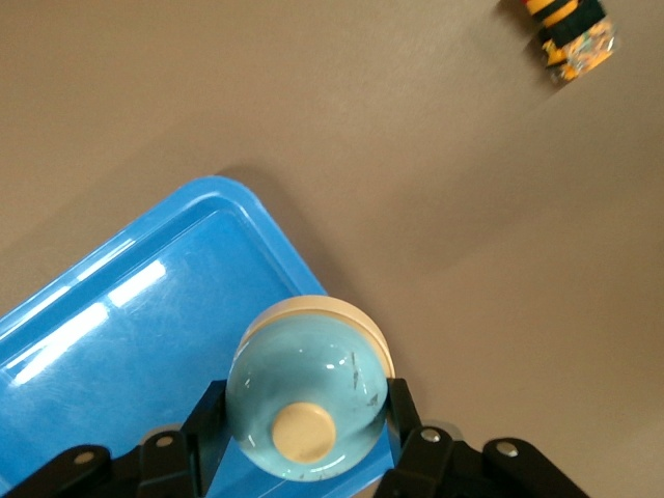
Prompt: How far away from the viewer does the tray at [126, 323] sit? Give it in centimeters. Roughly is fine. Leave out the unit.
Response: 31

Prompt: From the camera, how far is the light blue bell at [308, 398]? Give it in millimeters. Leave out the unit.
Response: 126

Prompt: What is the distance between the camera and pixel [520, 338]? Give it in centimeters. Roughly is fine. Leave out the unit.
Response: 33

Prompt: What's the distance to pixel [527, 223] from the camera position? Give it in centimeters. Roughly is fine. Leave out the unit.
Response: 32

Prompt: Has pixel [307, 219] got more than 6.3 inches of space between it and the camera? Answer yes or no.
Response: Yes

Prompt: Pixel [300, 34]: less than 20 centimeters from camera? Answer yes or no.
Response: No

